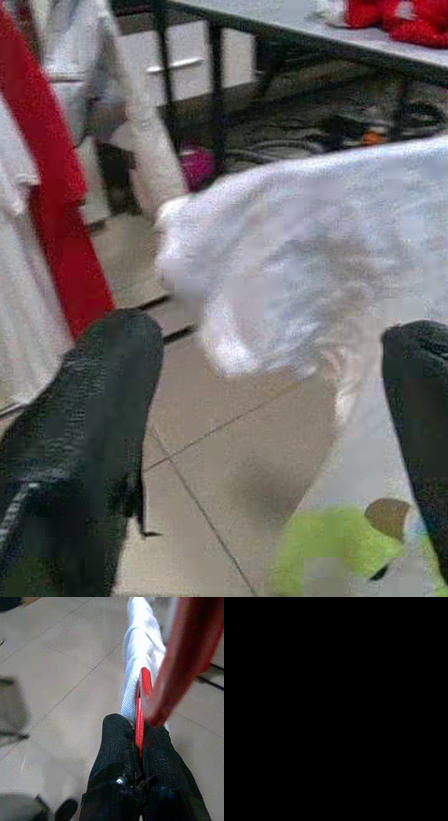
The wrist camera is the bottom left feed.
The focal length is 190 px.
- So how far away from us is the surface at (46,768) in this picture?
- It's roughly 0.895 metres from the lens.
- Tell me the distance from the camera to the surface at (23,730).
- The surface at (23,730) sits about 1.017 metres away.
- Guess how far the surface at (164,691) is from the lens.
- 0.064 metres, roughly.
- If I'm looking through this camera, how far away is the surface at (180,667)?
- 0.061 metres, roughly.
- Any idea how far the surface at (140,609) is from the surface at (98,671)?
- Approximately 0.994 metres.
